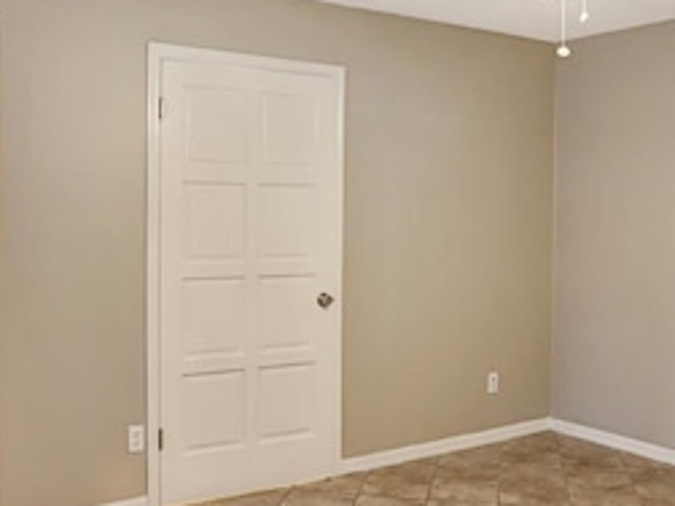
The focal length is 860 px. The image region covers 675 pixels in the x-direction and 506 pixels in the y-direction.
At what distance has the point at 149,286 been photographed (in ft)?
13.0

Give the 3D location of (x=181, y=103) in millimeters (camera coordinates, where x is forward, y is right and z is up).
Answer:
(4001, -725, 703)

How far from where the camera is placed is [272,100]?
4.26 metres

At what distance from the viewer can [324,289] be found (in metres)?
4.50

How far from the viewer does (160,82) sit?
3.94m

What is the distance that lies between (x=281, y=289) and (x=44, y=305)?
1162mm

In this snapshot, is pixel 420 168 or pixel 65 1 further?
pixel 420 168

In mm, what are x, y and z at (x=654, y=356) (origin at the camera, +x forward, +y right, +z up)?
(4805, 1790, -576)

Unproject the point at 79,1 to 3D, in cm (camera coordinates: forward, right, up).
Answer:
(372, -112, 110)

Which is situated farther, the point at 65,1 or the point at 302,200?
the point at 302,200

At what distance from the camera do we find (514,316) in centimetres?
523

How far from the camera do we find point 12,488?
12.1 feet

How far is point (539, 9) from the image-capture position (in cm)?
444

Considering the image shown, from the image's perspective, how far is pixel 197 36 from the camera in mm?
4019

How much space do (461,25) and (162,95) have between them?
6.12 ft

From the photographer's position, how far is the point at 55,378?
12.4 feet

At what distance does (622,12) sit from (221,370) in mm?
2804

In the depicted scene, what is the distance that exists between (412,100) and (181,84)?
1.38 m

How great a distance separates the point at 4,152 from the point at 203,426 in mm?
1562

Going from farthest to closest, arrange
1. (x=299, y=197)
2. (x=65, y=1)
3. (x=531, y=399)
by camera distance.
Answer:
(x=531, y=399), (x=299, y=197), (x=65, y=1)

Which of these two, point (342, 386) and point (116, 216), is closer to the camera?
point (116, 216)

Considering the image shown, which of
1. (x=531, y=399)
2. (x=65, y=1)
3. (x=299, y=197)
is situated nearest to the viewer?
(x=65, y=1)

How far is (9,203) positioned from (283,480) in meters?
1.91
